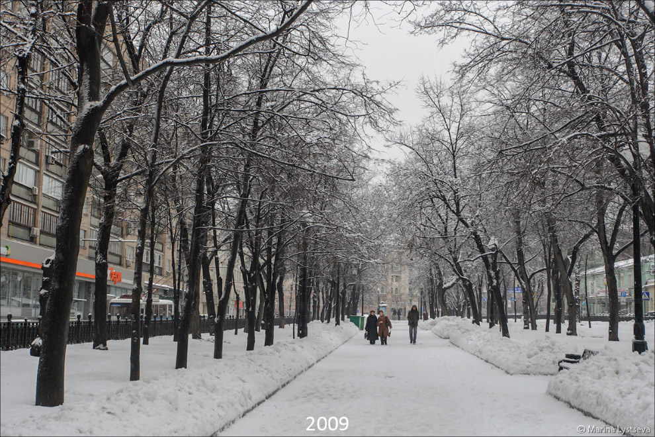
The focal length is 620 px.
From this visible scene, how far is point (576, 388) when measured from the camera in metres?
9.88

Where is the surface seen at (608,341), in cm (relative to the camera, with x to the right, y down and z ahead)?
(1031, 453, 2277)

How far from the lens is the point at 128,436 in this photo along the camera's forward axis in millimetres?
6504

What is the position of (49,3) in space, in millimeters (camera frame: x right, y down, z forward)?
(-4509, -3488, 10078)

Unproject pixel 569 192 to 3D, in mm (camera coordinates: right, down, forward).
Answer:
(6956, -750, 17797)

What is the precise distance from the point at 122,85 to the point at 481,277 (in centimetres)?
4930

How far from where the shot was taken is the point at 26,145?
114ft

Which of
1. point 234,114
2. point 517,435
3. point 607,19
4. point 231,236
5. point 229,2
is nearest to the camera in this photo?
point 517,435

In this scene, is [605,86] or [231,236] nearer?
[605,86]

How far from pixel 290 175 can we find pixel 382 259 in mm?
30097

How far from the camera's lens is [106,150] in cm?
1675

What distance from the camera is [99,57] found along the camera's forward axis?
9445mm

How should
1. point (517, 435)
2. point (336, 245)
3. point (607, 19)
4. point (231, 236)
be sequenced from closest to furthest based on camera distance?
1. point (517, 435)
2. point (607, 19)
3. point (231, 236)
4. point (336, 245)

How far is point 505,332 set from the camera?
25.8 meters

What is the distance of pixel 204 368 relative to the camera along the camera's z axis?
10820 millimetres

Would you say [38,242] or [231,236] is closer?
[231,236]

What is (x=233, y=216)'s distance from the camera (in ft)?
64.6

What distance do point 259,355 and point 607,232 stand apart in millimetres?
26006

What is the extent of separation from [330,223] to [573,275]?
115 ft

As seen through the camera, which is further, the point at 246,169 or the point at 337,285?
the point at 337,285

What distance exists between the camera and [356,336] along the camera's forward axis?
1633 inches

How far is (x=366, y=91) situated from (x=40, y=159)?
32412 millimetres

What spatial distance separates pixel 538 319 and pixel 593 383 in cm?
7099
